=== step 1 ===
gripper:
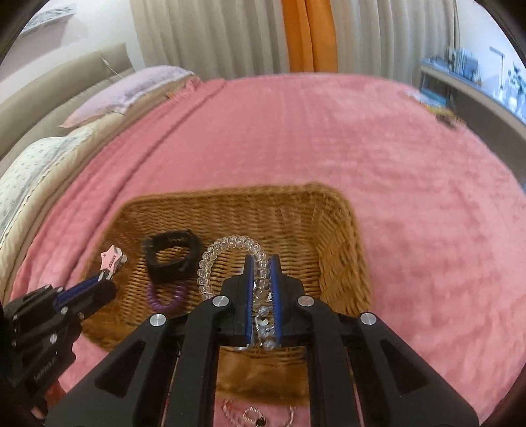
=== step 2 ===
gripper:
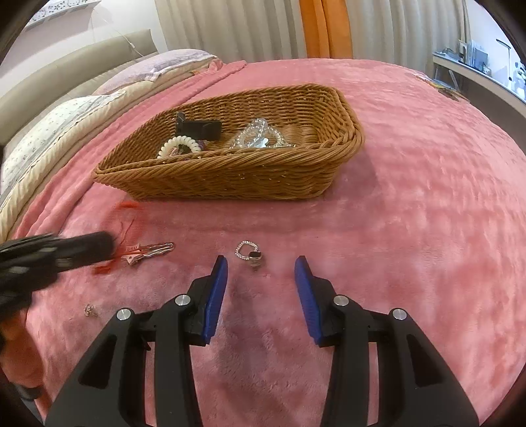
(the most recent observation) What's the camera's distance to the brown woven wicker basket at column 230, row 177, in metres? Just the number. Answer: 0.15
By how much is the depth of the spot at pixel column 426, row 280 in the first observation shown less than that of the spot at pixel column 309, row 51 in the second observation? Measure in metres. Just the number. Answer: 1.17
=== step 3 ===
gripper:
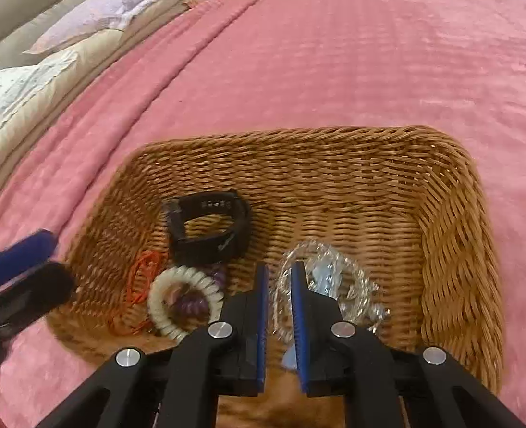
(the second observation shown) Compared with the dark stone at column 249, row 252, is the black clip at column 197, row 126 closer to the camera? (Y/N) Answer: N
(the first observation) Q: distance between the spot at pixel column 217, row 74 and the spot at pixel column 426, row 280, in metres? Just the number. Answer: 1.97
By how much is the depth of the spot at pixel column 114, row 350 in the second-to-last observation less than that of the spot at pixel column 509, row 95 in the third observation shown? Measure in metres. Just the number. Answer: 0.20
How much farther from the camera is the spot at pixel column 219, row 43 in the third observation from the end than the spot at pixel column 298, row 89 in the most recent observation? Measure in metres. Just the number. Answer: 0.90
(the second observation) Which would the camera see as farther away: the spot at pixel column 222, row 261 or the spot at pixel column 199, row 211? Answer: spot at pixel column 199, row 211
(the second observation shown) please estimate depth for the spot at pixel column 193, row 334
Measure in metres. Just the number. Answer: 0.06
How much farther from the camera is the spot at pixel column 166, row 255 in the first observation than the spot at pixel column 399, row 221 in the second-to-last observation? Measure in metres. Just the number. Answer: 0.10
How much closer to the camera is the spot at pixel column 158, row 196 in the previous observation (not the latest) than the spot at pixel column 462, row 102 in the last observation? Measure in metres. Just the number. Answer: 0.06
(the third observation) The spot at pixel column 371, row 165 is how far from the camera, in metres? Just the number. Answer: 0.20
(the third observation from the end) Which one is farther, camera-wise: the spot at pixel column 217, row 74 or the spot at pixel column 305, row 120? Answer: spot at pixel column 217, row 74
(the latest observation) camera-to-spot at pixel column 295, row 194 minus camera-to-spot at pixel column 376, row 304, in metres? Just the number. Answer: 0.07
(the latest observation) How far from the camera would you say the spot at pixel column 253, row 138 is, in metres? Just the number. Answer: 0.22
